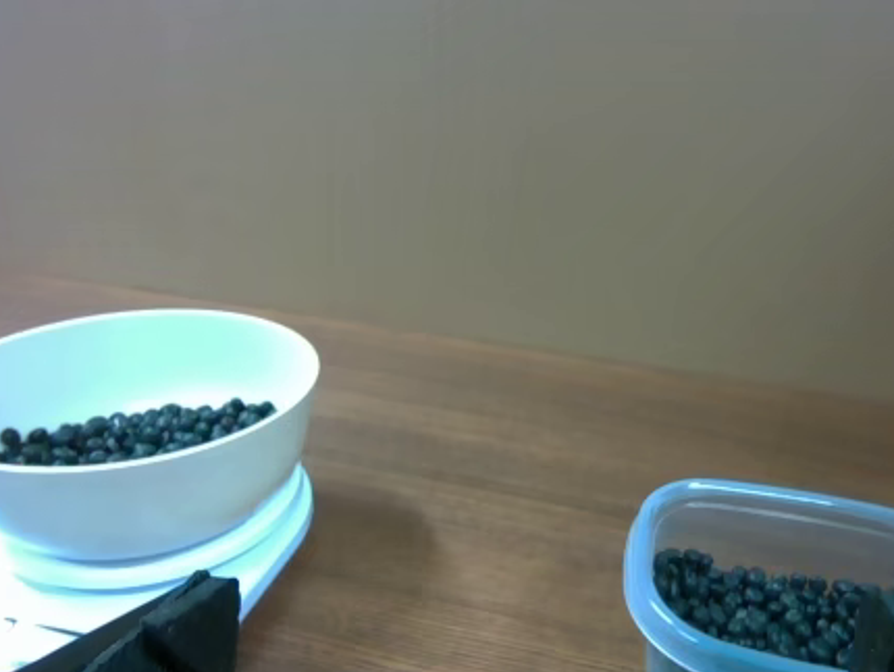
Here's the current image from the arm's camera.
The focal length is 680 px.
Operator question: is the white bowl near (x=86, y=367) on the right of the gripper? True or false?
false
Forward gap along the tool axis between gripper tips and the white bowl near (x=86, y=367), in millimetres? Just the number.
263
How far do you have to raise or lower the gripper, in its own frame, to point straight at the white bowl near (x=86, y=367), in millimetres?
down by 79
